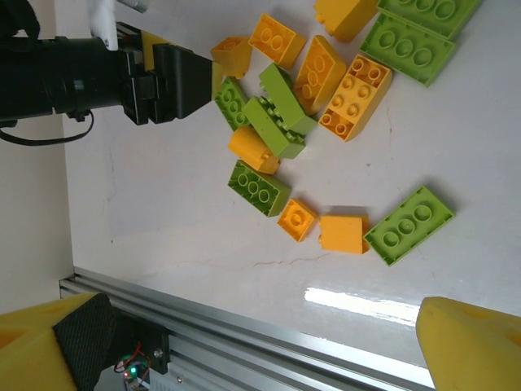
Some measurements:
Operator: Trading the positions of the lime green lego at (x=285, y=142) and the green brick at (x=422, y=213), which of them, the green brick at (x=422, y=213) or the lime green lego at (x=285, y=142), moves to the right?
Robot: the lime green lego
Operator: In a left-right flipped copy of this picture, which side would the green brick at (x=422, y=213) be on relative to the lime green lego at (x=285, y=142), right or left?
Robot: left
